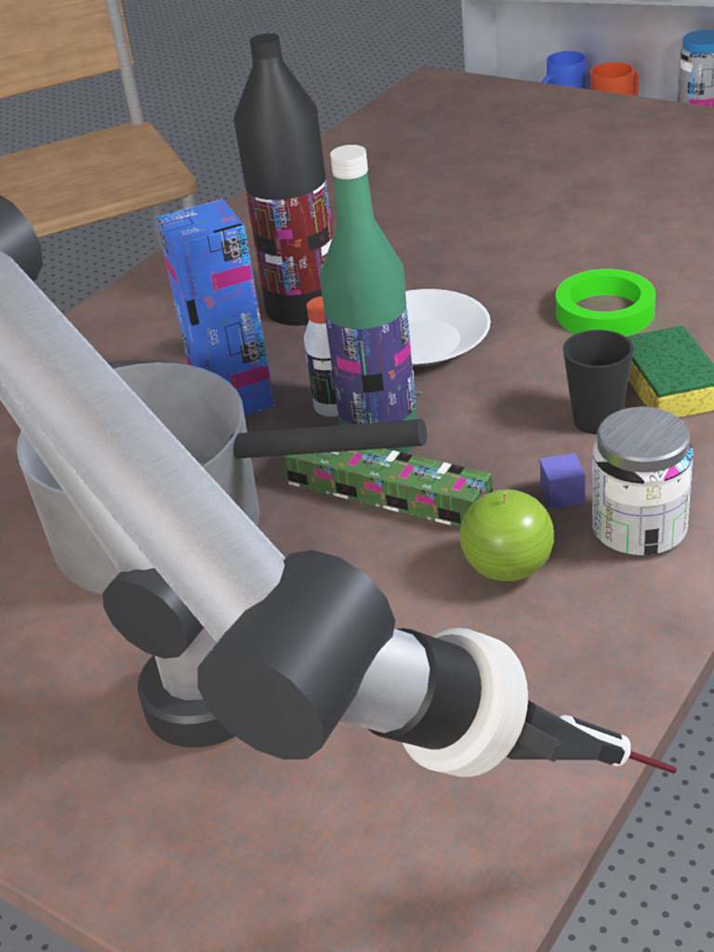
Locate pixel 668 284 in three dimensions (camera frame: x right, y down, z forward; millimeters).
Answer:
(349, -215, 1459)

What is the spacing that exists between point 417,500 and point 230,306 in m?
0.272

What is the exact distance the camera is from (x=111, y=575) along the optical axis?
112.5 centimetres

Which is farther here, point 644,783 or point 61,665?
point 61,665

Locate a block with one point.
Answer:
(562, 481)

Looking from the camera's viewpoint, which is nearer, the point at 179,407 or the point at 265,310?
the point at 179,407

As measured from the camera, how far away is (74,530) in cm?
110.2

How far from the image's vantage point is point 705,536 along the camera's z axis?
1126mm

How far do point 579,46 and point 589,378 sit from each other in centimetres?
124.7

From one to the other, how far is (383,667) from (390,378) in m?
0.564

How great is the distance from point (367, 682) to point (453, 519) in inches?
20.10

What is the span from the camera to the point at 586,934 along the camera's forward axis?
5.986 ft

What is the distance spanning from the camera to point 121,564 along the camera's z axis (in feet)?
3.020

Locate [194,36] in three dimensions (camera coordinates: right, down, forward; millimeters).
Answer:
(-610, -1652, 4905)

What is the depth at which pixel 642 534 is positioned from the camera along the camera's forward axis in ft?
3.585

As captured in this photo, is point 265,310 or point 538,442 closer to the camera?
point 538,442

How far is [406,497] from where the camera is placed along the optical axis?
1177 millimetres

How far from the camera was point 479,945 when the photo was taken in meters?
0.843
